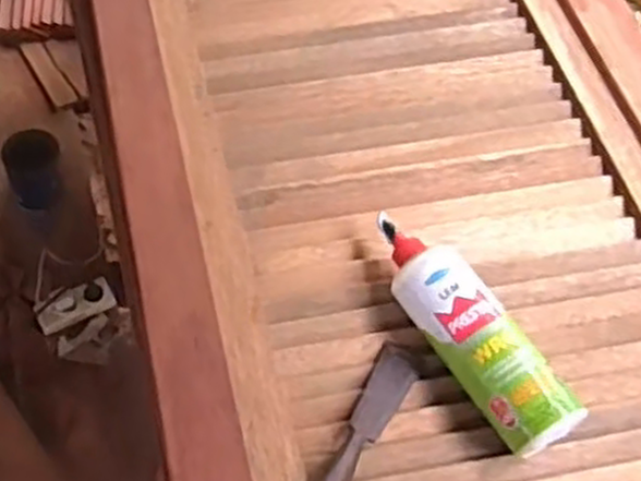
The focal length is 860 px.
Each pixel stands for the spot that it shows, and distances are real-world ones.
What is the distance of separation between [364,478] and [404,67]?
47.3 centimetres

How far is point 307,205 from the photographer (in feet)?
2.798

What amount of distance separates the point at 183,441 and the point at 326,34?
0.512 meters

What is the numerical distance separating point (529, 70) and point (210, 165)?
14.81 inches

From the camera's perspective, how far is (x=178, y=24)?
0.954 metres

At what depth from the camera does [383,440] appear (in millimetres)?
731

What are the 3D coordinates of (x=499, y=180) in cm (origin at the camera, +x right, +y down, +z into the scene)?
(17.4, -6.0, 90.0)

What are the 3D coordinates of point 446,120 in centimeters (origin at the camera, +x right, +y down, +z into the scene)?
(12.8, -12.7, 94.3)

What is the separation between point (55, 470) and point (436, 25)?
0.897m

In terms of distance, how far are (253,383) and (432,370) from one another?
156mm

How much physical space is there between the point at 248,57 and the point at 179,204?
0.223 metres

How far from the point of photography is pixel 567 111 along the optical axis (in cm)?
95.6

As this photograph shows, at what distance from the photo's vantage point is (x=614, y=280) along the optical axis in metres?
0.853

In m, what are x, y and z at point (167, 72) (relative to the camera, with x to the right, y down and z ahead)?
(-0.166, -0.179, 0.902)

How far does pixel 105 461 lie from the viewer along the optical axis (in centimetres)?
135.0

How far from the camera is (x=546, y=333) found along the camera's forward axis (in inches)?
32.14

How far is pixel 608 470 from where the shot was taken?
75.1cm

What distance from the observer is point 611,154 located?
0.923 metres
